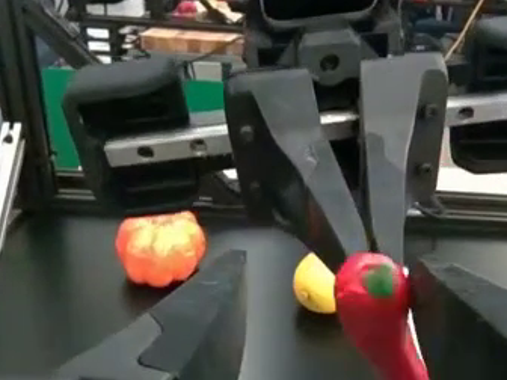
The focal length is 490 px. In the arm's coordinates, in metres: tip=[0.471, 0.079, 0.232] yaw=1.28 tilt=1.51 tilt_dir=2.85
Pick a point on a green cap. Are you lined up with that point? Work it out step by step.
Green cap: pixel (373, 284)
Where the gripper would land if it went straight down: (341, 276)
Error right in the picture ≈ 0.005 m
Error up in the picture ≈ -0.010 m
Picture right, in the arm's axes = (cos(yaw), sin(yaw)) = (cos(1.28), sin(1.28)) = (0.287, 0.958)
Picture up, in the arm's axes = (-sin(yaw), cos(yaw)) = (-0.958, 0.287)
Move = error right · picture right + error up · picture up = 0.005 · (0.287, 0.958) + (-0.010) · (-0.958, 0.287) = (0.011, 0.002) m
Goal = tip + move = (0.471, 0.079) + (0.011, 0.002) = (0.482, 0.081) m
Distance to move = √(0.011² + 0.002²) = 0.011 m
Lined up (within 0.02 m)? 0.011 < 0.02, so yes
